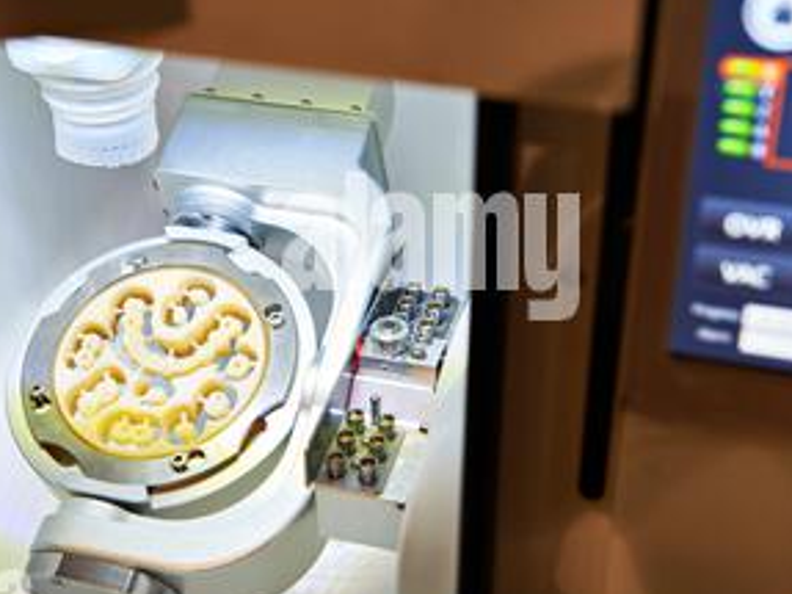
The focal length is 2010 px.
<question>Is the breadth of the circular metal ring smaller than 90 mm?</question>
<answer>nope</answer>
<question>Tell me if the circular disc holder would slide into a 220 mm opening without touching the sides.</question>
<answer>yep</answer>
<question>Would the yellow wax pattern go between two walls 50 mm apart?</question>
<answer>nope</answer>
